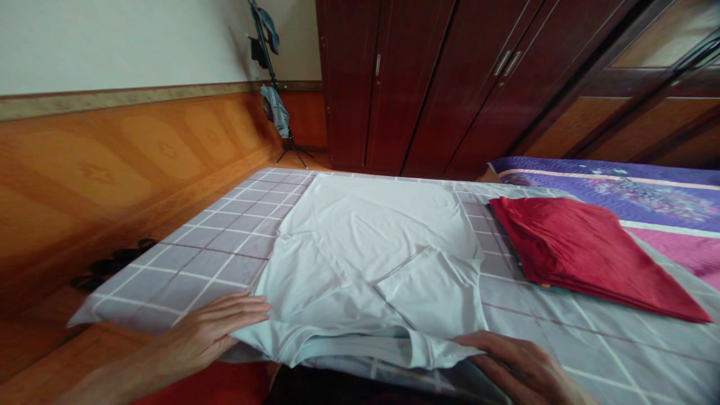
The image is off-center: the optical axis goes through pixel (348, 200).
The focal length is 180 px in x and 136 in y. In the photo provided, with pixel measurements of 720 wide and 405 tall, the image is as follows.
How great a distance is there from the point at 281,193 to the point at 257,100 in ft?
5.885

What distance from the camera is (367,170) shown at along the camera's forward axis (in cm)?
182.2

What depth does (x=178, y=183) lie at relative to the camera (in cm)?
135.7

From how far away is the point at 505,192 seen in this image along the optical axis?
0.507 metres

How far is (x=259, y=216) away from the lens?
0.442 m

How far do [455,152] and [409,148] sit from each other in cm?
36.8

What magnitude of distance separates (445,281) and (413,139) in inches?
59.60

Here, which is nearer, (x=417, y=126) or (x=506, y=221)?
(x=506, y=221)

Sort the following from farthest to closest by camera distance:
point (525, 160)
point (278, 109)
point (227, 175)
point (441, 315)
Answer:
point (227, 175) > point (278, 109) > point (525, 160) > point (441, 315)

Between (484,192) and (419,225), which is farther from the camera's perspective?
(484,192)

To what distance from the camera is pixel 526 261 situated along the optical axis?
1.008 feet

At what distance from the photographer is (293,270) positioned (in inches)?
12.49

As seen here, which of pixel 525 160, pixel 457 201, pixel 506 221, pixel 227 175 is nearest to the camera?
pixel 506 221

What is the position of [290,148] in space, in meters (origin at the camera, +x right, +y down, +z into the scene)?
(-0.627, -0.745, 1.904)

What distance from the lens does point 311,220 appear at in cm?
42.4

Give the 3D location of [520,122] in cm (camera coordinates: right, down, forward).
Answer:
(113.0, -67.4, 115.0)

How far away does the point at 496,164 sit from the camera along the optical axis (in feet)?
3.322

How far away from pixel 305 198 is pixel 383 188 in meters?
0.230

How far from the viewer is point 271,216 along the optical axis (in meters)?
0.440

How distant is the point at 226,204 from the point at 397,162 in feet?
5.051

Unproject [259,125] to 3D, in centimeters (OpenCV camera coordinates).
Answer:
(-91.6, -101.9, 181.7)

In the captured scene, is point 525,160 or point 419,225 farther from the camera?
point 525,160

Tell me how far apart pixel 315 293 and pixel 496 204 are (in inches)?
19.05
